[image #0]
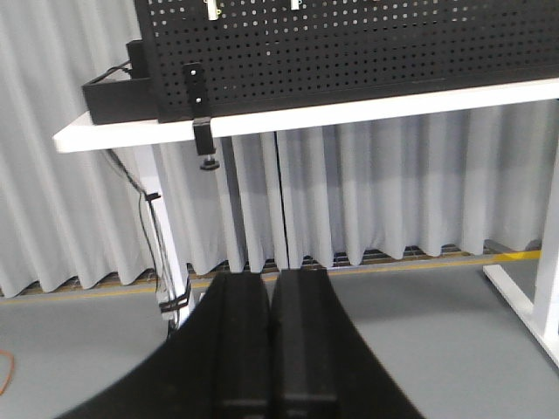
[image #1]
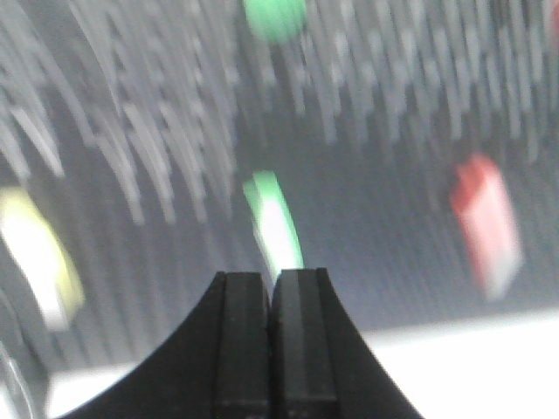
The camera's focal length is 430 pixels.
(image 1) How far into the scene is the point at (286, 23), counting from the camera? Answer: The point at (286, 23) sits 0.20 metres from the camera.
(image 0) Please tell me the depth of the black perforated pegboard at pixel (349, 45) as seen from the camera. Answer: The distance between the lens and the black perforated pegboard at pixel (349, 45) is 0.71 metres.
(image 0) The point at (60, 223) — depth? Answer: Looking through the camera, the point at (60, 223) is about 1.62 metres away.
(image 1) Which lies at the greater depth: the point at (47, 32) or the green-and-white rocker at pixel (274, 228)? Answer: Seen from the camera, of the point at (47, 32) and the green-and-white rocker at pixel (274, 228) the further one is the green-and-white rocker at pixel (274, 228).
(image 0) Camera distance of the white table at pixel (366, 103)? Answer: In camera coordinates, the white table at pixel (366, 103) has a depth of 0.74 metres.
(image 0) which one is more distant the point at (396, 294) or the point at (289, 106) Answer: Between the point at (396, 294) and the point at (289, 106), the object deeper in the scene is the point at (396, 294).
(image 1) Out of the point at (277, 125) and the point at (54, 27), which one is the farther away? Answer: Between the point at (277, 125) and the point at (54, 27), the greater distance from the camera belongs to the point at (277, 125).
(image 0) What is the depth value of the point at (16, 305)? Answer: The photo places the point at (16, 305) at a depth of 1.73 metres.
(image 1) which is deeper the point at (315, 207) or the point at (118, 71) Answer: Comparing the point at (118, 71) and the point at (315, 207), the more distant object is the point at (315, 207).
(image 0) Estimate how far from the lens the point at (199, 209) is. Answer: The range from the camera to the point at (199, 209) is 1.63 metres.
